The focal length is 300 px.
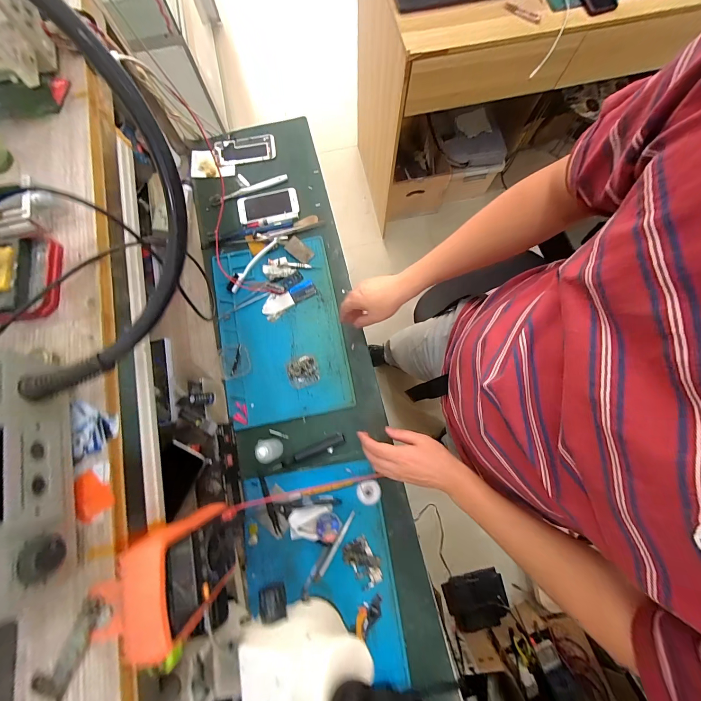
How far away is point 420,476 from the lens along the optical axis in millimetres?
441

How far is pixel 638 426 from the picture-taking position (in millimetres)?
194

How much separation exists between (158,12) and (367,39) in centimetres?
62.7

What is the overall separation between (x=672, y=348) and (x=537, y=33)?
100.9 cm

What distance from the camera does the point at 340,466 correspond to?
556 millimetres

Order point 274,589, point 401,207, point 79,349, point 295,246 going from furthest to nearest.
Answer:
point 401,207 > point 295,246 > point 274,589 > point 79,349

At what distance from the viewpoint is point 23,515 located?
0.718 ft

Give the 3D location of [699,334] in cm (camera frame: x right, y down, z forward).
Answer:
(19.9, -0.9, 17.1)

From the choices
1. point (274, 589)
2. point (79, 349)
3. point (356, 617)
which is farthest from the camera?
point (356, 617)

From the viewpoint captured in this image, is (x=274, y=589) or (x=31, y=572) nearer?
(x=31, y=572)

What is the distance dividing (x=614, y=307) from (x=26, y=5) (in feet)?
2.300

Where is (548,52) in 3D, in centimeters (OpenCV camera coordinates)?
(52.0, -78.1, 78.7)

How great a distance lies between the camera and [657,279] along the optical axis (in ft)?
0.627

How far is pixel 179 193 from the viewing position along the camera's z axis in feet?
0.871

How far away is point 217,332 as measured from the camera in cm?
60.2

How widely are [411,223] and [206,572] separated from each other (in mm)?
1543

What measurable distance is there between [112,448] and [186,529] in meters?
0.112

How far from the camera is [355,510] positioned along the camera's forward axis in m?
0.535

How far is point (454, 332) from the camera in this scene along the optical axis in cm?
53.6

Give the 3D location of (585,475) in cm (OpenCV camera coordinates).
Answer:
(18.7, 10.0, 23.9)

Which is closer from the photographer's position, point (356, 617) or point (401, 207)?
point (356, 617)

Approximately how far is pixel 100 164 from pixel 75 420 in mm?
302

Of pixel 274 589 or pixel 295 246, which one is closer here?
pixel 274 589
